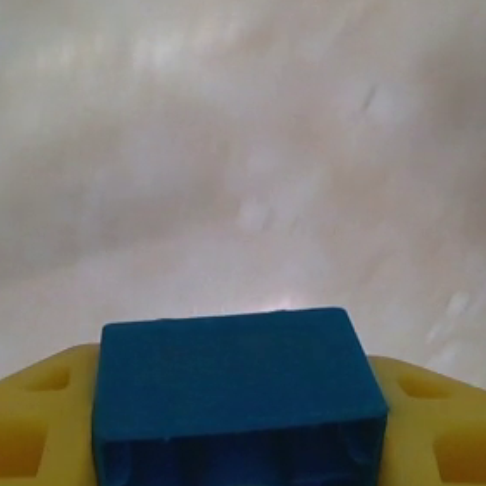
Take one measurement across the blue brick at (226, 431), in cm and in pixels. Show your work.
Physical size: about 2.9 cm
Edge pixels: (92, 431), (383, 431)
Size in the image = 383 - 92 = 291 px
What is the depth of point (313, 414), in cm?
6.1
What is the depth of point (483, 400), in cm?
7.4
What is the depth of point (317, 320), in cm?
7.3
